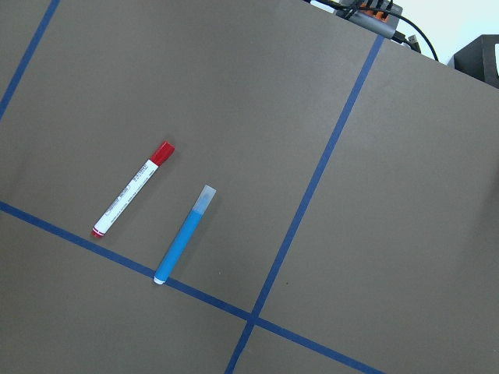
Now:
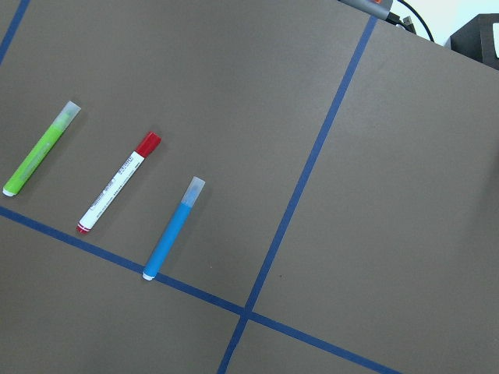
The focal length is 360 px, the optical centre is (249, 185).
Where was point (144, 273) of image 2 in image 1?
[155, 278]
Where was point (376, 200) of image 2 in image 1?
[380, 212]
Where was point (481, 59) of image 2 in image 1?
[483, 78]
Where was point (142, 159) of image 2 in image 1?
[156, 167]
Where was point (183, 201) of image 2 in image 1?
[194, 208]
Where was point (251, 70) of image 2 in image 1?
[262, 84]
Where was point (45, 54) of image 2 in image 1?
[66, 65]
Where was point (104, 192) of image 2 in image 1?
[119, 198]
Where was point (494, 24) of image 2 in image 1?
[496, 45]
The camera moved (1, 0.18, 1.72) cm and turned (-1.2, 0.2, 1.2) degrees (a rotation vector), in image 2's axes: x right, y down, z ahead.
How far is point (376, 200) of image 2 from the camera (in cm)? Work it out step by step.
In image 1: (380, 212)
Lens distortion: small
With the camera's turn undone = (380, 212) rotated by (1.2, -0.2, -1.2) degrees = (379, 202)
Parallax in x = 379 - 376 = 3 px, too small to triangulate
Depth by eye: about 44.4 cm
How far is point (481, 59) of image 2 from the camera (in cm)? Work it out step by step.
In image 1: (483, 78)
Lens distortion: small
With the camera's turn undone = (483, 78) rotated by (1.2, -0.2, -1.2) degrees = (480, 65)
Parallax in y = 65 - 59 = 6 px, too small to triangulate
Depth by eye: about 49.3 cm
